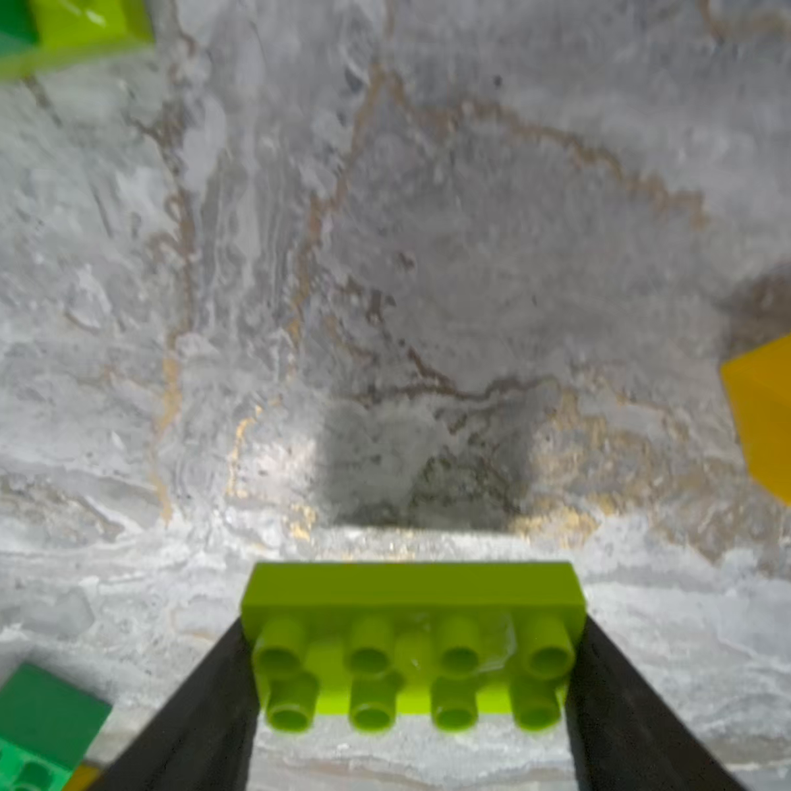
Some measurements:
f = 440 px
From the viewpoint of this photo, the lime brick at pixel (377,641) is 81 mm away.
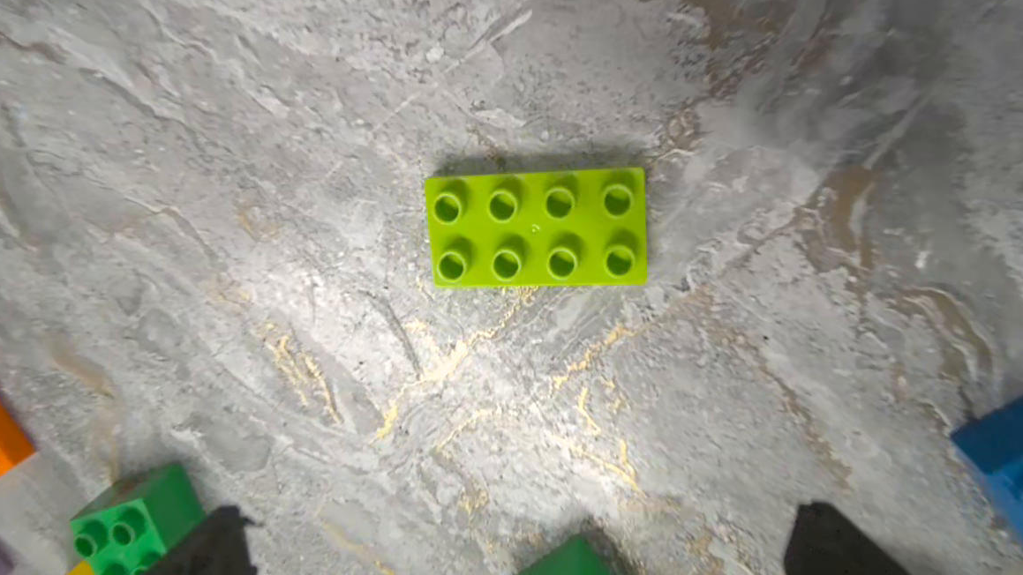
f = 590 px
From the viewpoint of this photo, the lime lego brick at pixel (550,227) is 171 mm away.
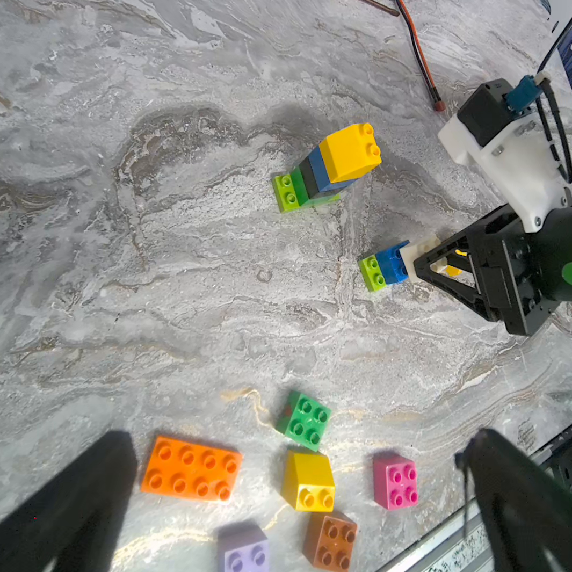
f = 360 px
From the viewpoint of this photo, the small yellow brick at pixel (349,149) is 272 mm away.
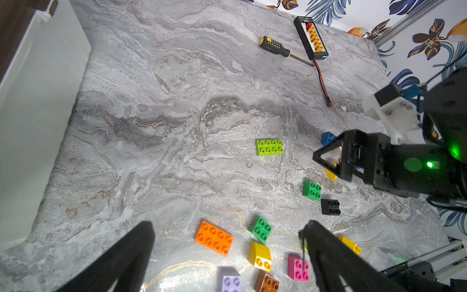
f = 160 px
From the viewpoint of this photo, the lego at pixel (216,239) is 284 mm away.
